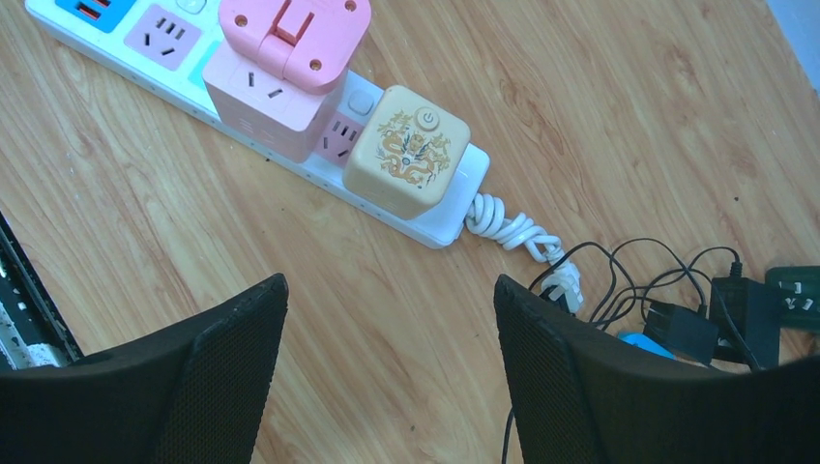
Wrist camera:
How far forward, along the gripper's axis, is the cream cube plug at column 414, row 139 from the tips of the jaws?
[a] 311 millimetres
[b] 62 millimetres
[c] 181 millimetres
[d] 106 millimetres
d

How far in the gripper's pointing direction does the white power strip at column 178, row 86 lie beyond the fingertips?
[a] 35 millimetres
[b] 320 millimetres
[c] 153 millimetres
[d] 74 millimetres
c

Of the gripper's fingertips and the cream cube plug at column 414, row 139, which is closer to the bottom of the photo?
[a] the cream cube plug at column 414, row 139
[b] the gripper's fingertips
b

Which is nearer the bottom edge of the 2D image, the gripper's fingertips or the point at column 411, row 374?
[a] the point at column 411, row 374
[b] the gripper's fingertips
a

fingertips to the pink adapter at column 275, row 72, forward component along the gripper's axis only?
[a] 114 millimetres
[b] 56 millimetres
a

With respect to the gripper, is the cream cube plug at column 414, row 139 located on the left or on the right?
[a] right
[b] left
a

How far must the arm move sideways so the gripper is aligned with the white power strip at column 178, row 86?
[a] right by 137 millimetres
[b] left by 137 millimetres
b

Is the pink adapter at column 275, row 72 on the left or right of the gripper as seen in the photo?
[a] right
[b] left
b

